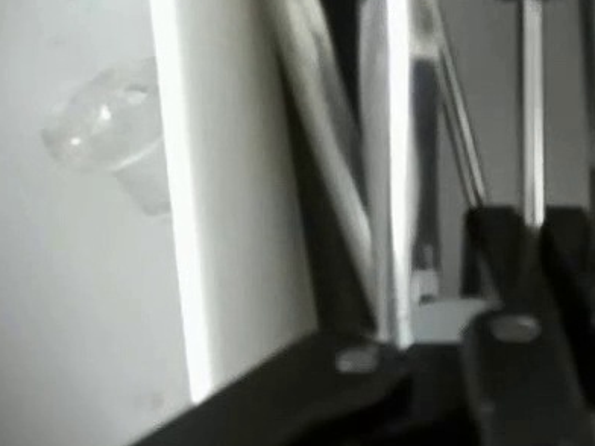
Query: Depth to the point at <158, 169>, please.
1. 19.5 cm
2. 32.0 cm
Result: 1. 19.5 cm
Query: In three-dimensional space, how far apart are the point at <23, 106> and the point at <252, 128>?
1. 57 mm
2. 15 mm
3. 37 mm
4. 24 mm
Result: 1. 57 mm
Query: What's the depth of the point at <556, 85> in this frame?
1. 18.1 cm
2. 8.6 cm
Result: 1. 18.1 cm
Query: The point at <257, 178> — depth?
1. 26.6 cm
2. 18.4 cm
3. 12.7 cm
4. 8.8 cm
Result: 2. 18.4 cm
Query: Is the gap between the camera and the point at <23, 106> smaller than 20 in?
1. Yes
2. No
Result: 1. Yes
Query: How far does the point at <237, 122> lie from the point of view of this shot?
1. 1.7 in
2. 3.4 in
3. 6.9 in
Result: 3. 6.9 in
